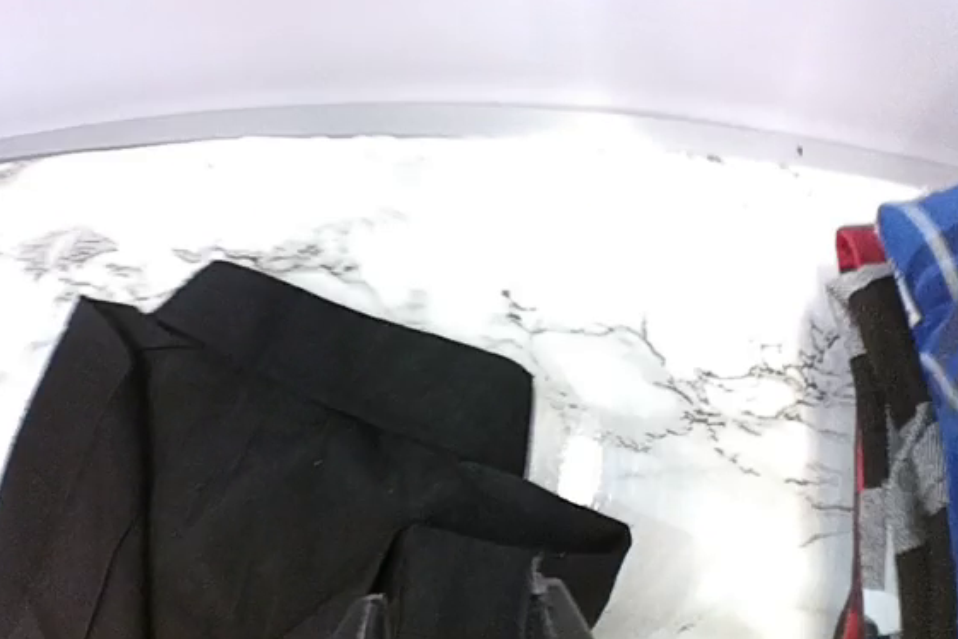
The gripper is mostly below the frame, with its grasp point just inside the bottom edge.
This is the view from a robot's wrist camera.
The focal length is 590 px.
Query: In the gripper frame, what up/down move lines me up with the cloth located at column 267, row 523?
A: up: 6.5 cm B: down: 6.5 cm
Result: B
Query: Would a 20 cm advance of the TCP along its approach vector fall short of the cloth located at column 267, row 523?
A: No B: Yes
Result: A
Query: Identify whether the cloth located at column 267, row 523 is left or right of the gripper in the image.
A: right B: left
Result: B
